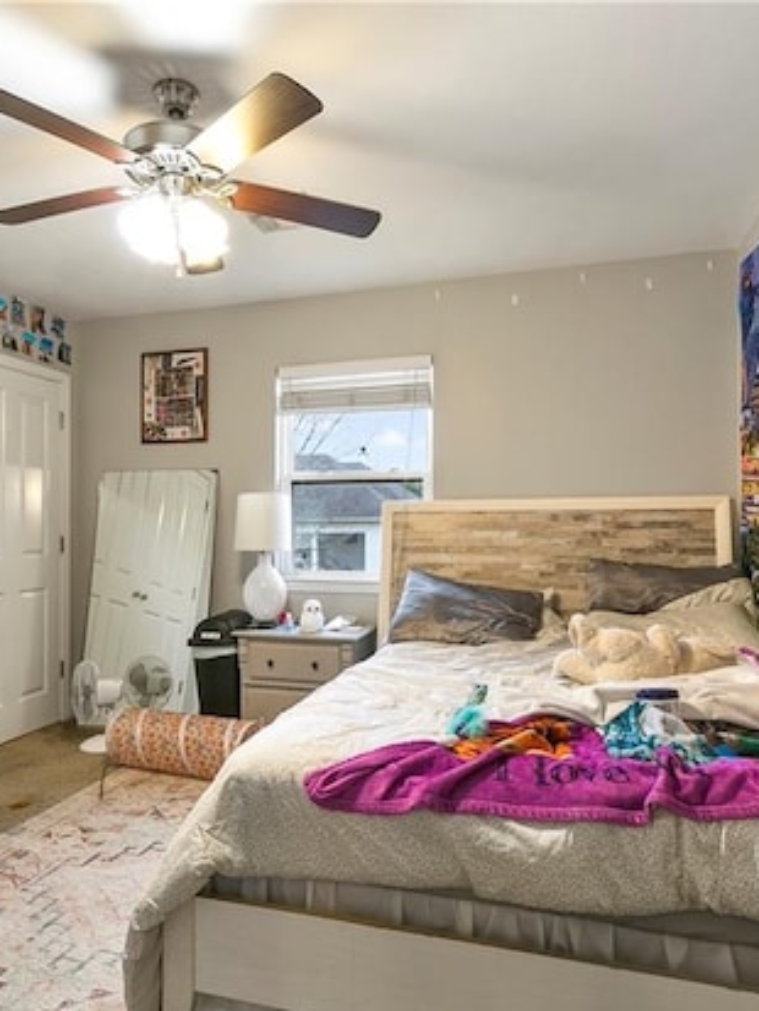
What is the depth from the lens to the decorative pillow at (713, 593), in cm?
290.6
